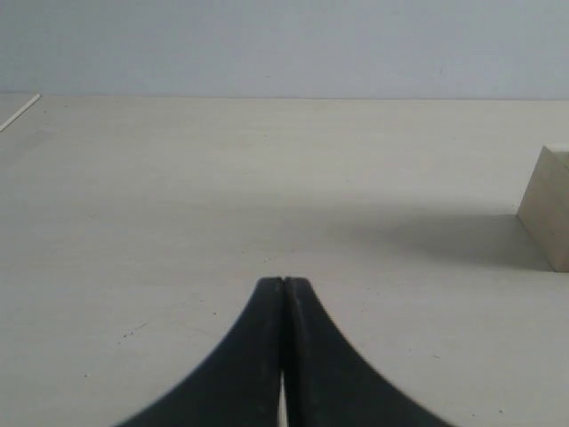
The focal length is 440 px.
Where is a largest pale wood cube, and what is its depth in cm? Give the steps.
Position in the image: (544, 208)
Endpoints: (543, 147), (543, 251)
Size in the image = 251 - 147 = 104 px
True size ~ 9.0 cm
Distance = focal length * true size / size in the image = 440 * 9.0 / 104 = 38.1 cm
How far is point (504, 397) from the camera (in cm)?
27.4
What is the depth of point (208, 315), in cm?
32.6
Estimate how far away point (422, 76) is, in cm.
65.0
